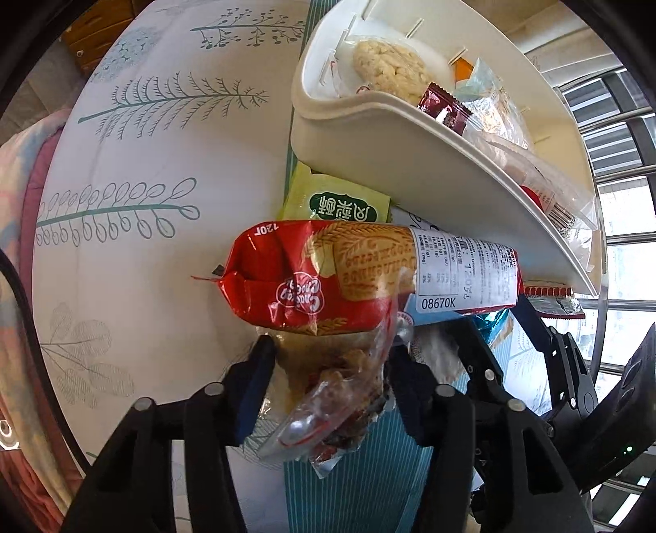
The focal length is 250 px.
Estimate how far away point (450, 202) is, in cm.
12.3
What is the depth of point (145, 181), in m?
0.12
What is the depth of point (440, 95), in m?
0.12
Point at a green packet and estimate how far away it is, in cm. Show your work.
Pixel: (322, 197)
Opposite edges: (289, 190), (385, 221)
Size in pixels = √((385 − 289)² + (221 − 190)²) = 101 px
Actual size ≈ 5.8 cm
Distance = focal length × actual size / size in pixels = 250 × 5.8 / 101 = 14.4 cm
